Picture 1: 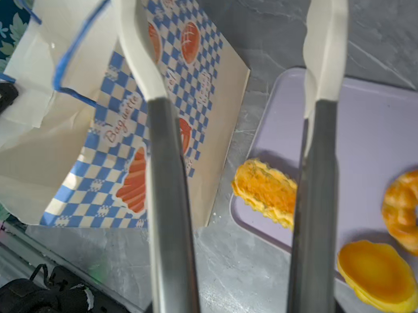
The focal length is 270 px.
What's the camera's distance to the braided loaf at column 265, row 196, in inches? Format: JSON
{"value_in": 15.3}
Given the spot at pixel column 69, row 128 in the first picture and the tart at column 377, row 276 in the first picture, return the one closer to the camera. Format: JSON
{"value": "tart at column 377, row 276 in the first picture"}
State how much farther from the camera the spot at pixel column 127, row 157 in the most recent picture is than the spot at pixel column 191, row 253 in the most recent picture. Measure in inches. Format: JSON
{"value_in": 8.1}
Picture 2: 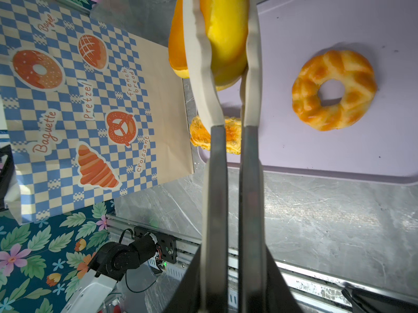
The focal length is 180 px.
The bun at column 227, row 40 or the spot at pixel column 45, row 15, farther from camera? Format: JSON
{"value": "spot at pixel column 45, row 15"}
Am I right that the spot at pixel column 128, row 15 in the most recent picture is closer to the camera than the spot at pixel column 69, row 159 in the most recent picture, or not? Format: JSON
{"value": false}
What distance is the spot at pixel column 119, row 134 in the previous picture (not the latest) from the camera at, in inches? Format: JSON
{"value_in": 10.3}
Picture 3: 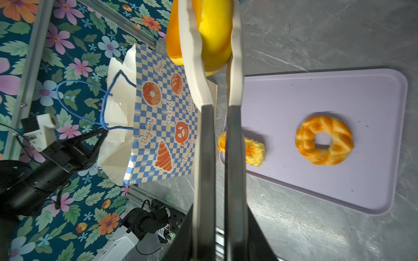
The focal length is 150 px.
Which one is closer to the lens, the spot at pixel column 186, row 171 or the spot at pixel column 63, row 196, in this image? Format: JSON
{"value": "spot at pixel column 186, row 171"}
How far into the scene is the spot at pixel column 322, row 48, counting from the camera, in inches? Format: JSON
{"value_in": 14.3}
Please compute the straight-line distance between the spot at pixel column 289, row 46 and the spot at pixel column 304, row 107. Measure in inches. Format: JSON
{"value_in": 6.8}
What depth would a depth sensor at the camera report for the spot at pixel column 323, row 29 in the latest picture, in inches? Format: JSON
{"value_in": 14.4}
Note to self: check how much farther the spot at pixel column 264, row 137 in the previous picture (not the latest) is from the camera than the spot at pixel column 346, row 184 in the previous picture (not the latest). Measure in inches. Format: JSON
{"value_in": 2.8}
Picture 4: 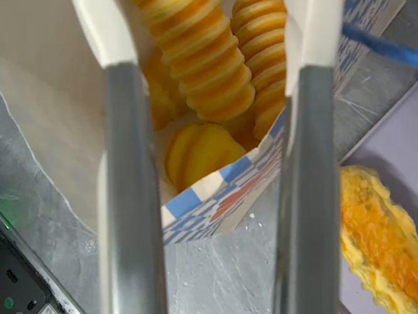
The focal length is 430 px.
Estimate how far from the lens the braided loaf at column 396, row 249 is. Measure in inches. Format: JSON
{"value_in": 13.9}
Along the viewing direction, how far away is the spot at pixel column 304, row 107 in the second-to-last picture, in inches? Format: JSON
{"value_in": 14.4}
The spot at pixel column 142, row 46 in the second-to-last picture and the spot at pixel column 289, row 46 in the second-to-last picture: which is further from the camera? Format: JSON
{"value": "spot at pixel column 289, row 46 in the second-to-last picture"}
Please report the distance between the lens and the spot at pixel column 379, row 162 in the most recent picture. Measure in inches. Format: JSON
{"value_in": 15.9}
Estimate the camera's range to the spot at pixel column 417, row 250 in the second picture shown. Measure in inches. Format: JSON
{"value_in": 7.8}
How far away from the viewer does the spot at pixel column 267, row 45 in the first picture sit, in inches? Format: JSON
{"value_in": 19.4}
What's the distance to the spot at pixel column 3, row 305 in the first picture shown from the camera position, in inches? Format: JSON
{"value_in": 17.1}
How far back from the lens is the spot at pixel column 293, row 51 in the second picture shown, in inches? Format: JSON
{"value_in": 10.5}
